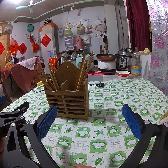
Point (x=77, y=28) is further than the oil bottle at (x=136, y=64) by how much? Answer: ~1.418 metres
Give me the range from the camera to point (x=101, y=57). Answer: ~0.799 metres
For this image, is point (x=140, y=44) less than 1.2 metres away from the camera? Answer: Yes
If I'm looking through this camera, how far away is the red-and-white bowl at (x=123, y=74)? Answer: ~0.592 metres
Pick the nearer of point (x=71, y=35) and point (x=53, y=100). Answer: Point (x=53, y=100)
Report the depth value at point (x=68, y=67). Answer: ~0.272 metres
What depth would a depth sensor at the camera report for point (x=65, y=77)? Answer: ~0.285 metres
